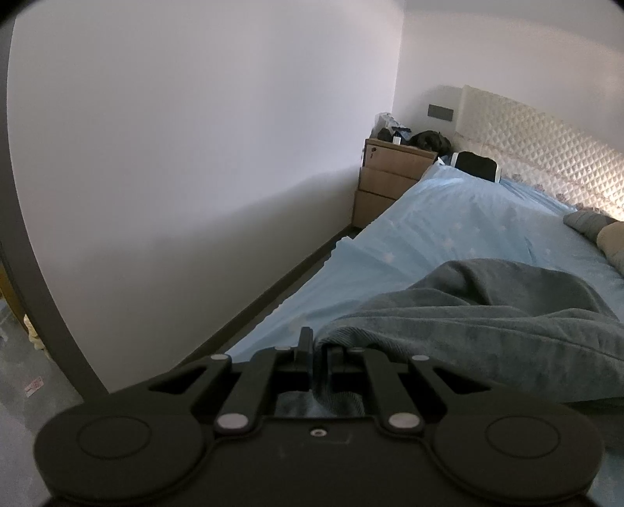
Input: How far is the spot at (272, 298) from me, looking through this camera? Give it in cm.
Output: 121.1 centimeters
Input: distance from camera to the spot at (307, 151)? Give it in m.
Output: 1.079 meters
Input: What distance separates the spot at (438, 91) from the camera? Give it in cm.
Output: 153.7 centimeters
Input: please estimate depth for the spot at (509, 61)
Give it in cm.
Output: 117.2 centimeters
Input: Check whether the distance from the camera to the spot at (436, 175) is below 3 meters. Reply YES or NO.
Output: YES
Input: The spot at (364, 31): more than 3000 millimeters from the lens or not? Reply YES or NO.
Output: NO
